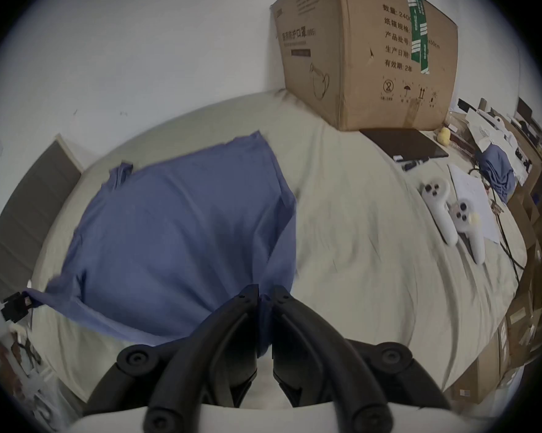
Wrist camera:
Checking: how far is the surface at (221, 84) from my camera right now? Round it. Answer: approx. 70 centimetres
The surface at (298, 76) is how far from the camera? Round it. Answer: approx. 56 centimetres
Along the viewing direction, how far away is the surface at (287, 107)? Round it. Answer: approx. 56 centimetres
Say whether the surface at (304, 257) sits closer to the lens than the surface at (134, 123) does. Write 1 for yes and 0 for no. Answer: 1
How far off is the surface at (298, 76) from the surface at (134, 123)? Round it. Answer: approx. 91 centimetres
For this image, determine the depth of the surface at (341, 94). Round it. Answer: approx. 35 centimetres
